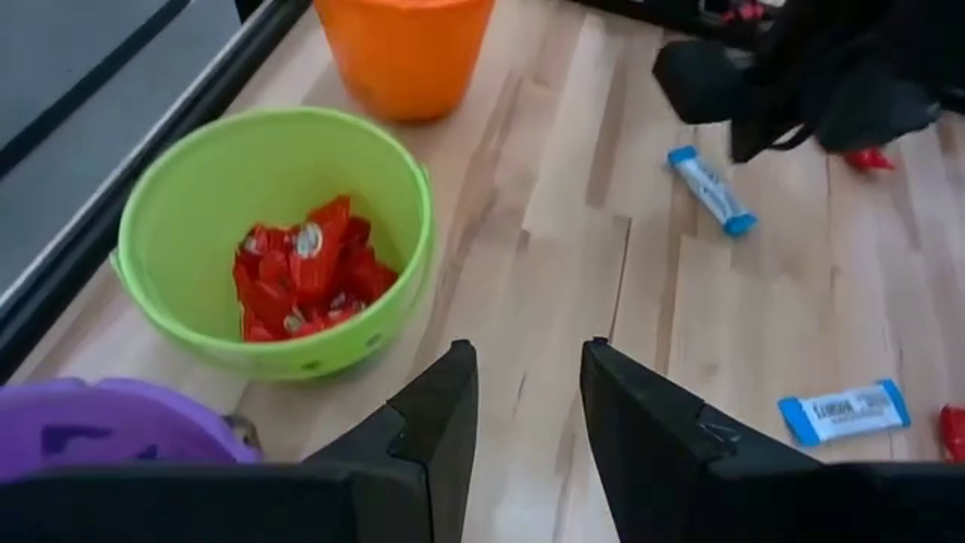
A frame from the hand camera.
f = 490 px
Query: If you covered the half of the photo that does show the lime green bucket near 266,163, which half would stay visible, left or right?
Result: right
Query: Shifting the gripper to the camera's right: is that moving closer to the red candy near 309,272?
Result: no
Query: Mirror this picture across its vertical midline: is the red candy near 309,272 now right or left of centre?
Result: right
